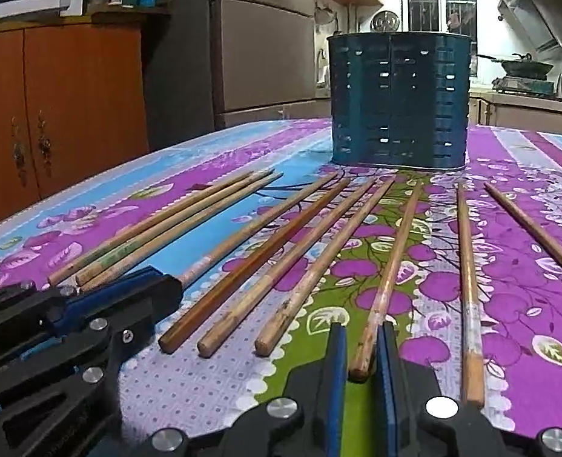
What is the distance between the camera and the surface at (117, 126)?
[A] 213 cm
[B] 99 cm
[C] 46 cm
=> B
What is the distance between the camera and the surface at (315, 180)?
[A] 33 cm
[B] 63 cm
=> A
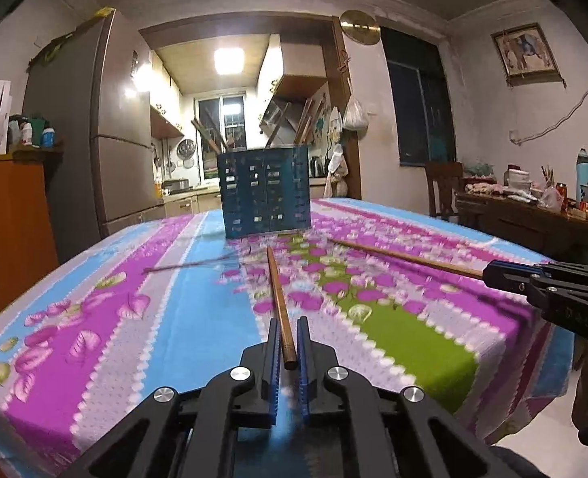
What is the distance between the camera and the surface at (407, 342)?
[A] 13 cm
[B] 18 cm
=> A
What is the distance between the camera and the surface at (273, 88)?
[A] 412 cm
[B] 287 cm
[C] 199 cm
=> C
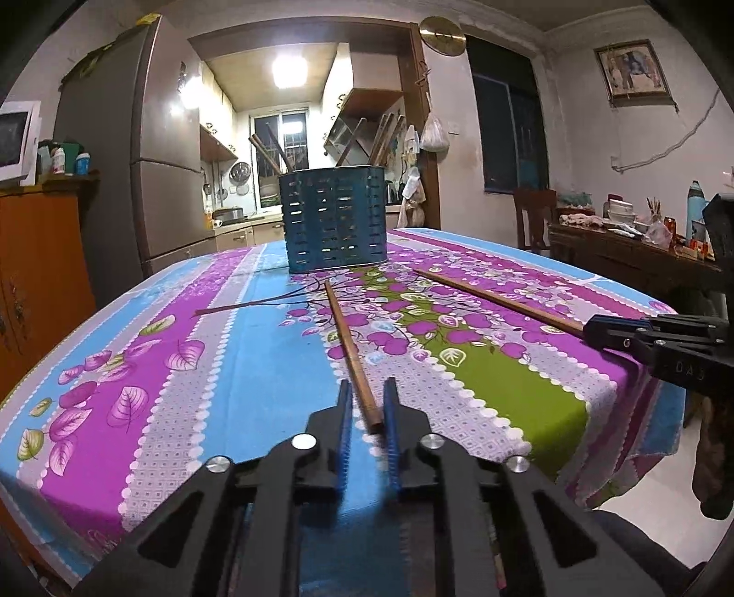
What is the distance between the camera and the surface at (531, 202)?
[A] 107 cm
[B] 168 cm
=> B
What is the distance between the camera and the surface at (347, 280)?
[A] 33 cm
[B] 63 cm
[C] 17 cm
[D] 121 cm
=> A
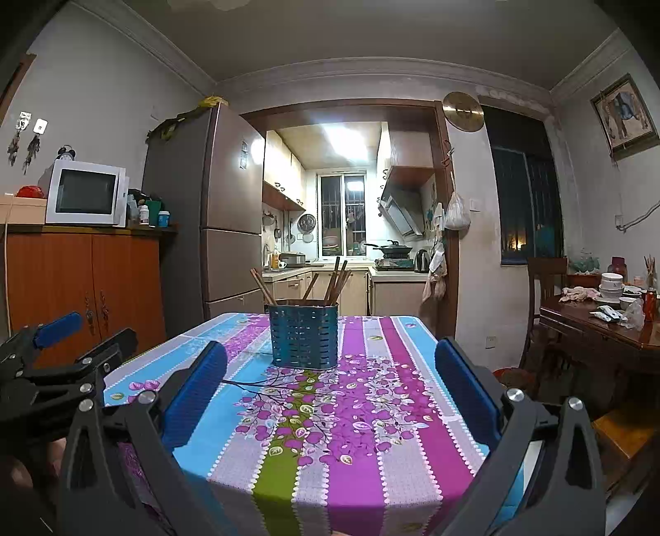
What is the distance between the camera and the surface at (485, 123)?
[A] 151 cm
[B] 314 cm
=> A
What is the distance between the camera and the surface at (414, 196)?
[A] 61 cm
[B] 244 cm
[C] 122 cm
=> B
